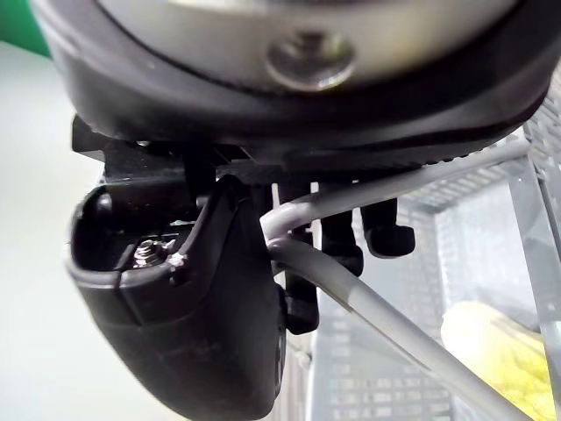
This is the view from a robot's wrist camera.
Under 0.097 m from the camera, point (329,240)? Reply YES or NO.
NO
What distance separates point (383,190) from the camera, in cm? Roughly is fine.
About 11 cm
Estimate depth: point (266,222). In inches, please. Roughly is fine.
About 4 in
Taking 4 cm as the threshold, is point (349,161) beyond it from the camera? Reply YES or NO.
YES
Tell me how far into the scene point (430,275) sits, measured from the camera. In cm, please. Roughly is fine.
About 36 cm
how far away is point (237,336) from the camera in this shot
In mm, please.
About 62 mm
